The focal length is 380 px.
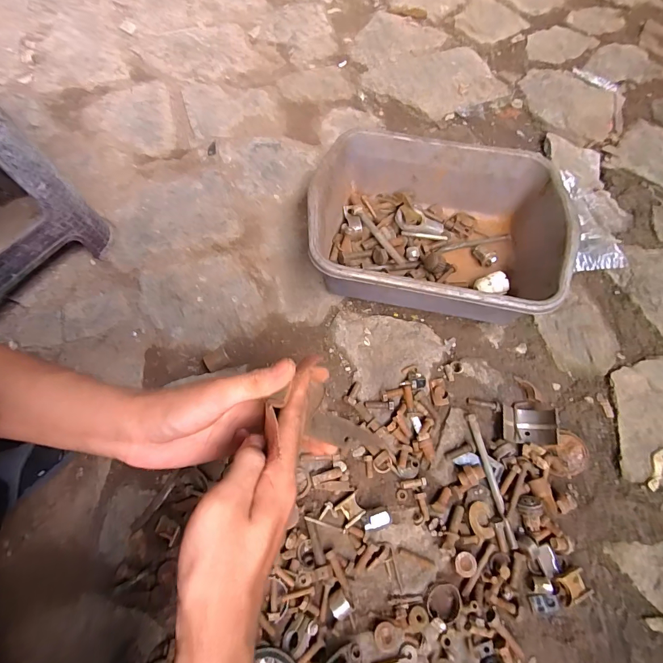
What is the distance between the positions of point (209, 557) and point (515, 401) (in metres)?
0.454

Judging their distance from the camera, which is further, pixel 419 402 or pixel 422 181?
pixel 422 181

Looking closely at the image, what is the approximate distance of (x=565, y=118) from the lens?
727 mm

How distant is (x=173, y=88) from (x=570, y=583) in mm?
1023

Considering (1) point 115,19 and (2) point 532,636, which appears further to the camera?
(1) point 115,19

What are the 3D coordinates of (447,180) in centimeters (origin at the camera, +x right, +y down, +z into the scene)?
(18.3, -24.0, 59.2)

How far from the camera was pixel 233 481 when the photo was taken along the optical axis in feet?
0.721

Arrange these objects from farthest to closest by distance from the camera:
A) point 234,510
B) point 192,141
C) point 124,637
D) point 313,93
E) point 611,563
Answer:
point 313,93, point 192,141, point 611,563, point 124,637, point 234,510

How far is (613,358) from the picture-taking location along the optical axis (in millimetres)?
537

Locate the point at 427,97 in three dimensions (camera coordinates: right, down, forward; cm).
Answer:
(19.4, -47.4, 75.7)

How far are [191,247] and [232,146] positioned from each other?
0.801ft

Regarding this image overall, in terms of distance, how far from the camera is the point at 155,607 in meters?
0.418

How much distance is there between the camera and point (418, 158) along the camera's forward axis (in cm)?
57.4

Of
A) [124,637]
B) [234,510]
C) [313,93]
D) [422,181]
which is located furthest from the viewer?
[313,93]

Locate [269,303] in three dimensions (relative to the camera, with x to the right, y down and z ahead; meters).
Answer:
(-0.094, -0.042, 0.567)

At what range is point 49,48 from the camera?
2.469 feet

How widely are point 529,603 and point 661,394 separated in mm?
329

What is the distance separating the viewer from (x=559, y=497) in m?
0.466

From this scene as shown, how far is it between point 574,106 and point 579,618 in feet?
2.787

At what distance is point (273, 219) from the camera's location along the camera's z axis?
64.4 centimetres

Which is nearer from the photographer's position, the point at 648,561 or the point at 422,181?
the point at 648,561

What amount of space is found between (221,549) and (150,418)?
98 millimetres

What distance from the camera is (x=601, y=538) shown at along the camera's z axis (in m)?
0.457
